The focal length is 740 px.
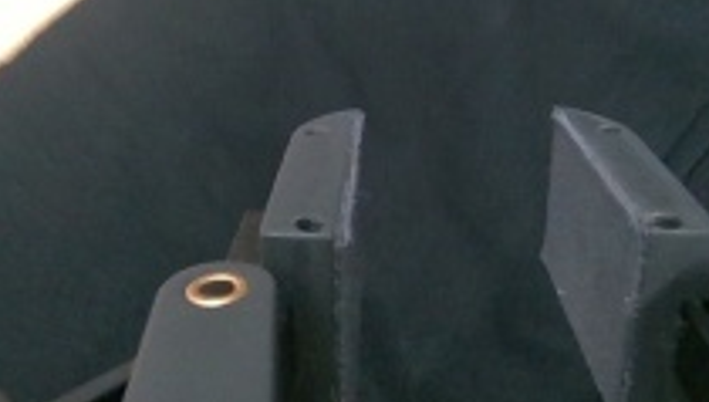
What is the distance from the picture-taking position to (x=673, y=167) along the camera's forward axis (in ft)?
0.592

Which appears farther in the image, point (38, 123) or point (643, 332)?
point (38, 123)

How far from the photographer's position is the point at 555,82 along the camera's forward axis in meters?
0.197

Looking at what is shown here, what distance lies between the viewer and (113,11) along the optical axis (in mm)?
236

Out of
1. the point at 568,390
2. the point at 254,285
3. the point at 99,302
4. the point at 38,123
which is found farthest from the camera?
the point at 38,123

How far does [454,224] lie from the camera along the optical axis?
0.183 metres

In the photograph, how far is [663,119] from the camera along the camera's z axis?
0.187m

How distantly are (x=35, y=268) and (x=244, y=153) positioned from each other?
0.201 feet

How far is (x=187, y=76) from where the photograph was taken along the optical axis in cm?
22.0

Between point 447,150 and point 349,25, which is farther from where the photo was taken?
point 349,25

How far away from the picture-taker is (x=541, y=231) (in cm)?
17.8

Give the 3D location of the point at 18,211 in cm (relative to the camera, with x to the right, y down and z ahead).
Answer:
(-9.2, 0.2, 20.5)

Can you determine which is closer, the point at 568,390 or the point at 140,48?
the point at 568,390

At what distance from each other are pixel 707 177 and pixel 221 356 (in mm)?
152

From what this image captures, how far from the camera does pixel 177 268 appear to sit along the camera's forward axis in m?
0.191

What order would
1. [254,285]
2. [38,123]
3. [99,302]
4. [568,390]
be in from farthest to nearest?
1. [38,123]
2. [99,302]
3. [568,390]
4. [254,285]

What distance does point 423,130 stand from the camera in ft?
0.649

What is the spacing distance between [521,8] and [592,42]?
23 mm

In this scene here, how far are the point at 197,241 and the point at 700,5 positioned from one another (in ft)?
0.511

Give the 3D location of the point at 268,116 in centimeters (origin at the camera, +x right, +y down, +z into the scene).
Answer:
(-2.4, -2.4, 20.9)

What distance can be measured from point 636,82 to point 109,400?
0.166 metres

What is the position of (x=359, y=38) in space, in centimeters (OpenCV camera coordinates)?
(0.2, -4.9, 21.7)
